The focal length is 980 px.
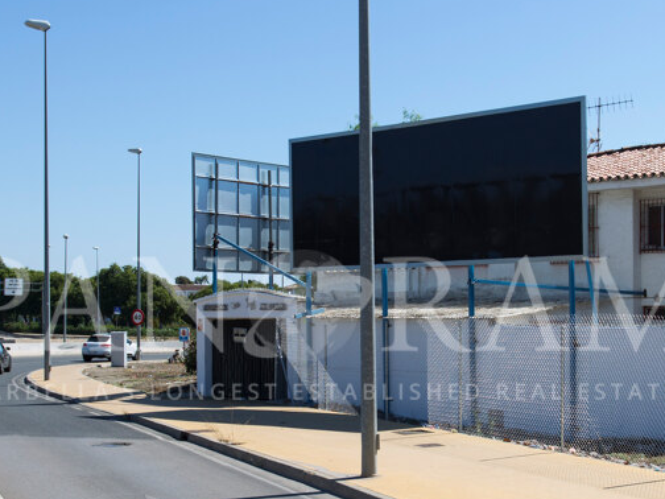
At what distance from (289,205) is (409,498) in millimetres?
15800

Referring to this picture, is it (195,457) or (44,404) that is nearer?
(195,457)

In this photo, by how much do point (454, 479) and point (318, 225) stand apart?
39.6 feet

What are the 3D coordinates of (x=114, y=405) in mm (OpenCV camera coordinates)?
(-5330, 3846, 24130)

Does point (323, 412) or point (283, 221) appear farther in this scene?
point (283, 221)

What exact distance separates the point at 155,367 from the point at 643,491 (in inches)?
1371

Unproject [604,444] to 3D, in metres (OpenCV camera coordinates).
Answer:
(4.45, 3.17, 15.64)

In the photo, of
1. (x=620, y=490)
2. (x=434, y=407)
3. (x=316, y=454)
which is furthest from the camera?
(x=434, y=407)

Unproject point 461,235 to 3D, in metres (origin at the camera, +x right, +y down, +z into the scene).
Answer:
(2.72, -0.28, 20.66)

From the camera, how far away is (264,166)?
86.6 ft

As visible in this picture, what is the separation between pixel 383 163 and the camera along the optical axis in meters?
21.7

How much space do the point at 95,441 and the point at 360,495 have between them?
7512 mm

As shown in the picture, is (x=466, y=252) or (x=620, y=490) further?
(x=466, y=252)

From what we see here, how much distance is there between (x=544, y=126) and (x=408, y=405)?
6204 mm

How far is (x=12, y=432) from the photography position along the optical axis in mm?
18404

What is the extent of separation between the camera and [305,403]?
2333cm

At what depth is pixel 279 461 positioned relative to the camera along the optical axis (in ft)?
44.2

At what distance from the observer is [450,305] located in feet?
73.5

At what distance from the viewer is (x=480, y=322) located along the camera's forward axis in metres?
18.3

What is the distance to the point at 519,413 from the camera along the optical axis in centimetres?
1708

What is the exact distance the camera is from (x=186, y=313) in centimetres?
2977

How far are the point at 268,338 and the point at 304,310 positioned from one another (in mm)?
2006

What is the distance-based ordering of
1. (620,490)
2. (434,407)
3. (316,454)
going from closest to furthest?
(620,490) → (316,454) → (434,407)
